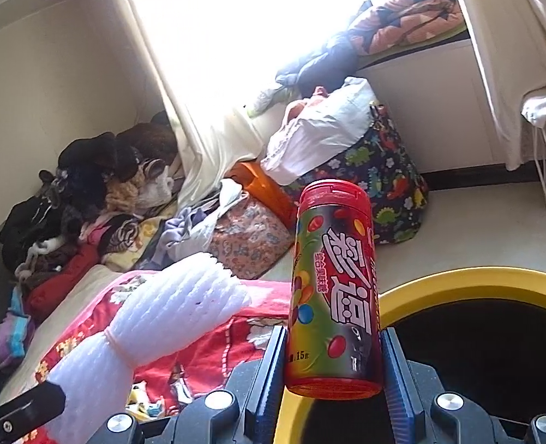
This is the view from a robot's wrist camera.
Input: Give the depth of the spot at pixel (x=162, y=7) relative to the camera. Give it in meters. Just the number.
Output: 1.652
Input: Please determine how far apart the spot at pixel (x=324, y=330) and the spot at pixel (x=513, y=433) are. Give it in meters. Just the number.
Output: 0.067
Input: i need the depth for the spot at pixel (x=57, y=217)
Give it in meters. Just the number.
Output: 1.646
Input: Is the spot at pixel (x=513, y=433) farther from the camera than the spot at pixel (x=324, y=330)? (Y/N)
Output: N
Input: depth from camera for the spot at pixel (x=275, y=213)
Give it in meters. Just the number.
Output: 1.777
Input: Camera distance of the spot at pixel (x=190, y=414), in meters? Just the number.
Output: 0.073
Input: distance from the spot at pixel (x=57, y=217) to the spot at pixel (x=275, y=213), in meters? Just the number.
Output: 1.281
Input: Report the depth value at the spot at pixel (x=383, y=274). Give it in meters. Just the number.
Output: 1.157
